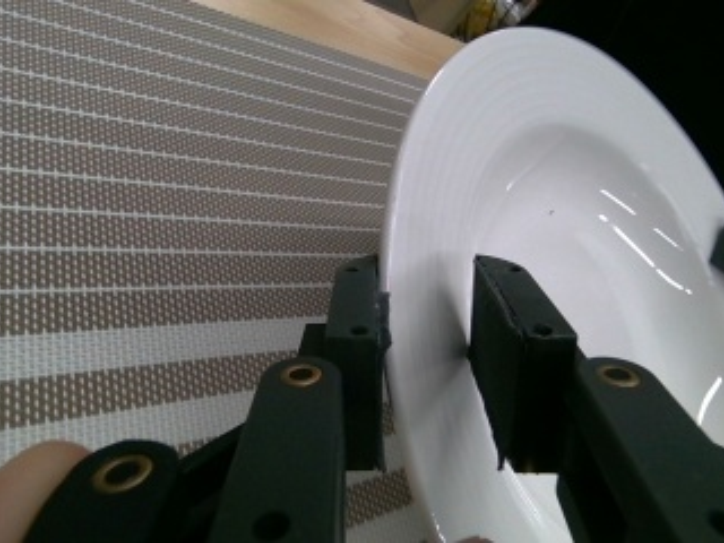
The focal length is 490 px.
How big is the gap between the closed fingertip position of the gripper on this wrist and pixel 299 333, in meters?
0.07

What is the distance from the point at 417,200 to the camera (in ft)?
0.32

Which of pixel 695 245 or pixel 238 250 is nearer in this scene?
pixel 238 250

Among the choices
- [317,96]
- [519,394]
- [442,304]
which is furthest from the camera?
[317,96]

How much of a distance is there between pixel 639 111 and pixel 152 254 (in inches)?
7.25

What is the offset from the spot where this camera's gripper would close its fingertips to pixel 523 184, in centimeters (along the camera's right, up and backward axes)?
(3.9, 3.7, -4.8)

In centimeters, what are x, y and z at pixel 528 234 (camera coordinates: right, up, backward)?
(5.7, 1.3, -16.5)

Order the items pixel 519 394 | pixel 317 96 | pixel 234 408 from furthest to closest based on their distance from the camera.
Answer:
pixel 317 96
pixel 234 408
pixel 519 394

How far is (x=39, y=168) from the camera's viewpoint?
0.485 feet

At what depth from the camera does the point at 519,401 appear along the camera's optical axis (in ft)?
0.24

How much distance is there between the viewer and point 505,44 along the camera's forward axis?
0.462 feet

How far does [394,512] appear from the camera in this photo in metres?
0.16

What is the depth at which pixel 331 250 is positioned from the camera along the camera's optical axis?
195 mm

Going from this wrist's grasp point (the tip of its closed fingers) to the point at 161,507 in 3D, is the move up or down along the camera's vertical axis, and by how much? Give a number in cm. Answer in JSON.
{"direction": "down", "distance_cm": 1.7}

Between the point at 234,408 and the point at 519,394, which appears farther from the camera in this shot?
the point at 234,408

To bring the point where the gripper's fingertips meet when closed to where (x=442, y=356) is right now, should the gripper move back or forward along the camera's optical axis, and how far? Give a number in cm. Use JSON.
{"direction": "back", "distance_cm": 1.9}

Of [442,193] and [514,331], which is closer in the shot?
[514,331]

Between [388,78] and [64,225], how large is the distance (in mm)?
192

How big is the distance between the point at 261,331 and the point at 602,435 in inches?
4.80

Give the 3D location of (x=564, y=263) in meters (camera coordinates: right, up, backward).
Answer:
(0.075, 0.003, -0.178)

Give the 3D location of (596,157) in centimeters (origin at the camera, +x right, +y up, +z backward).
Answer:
(8.7, 4.3, -17.9)

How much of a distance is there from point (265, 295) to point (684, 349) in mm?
169

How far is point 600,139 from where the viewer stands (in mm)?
176

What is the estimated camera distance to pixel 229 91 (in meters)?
0.20

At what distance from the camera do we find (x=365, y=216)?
0.21 meters

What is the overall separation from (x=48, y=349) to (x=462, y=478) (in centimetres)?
10.8

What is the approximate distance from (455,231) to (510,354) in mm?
37
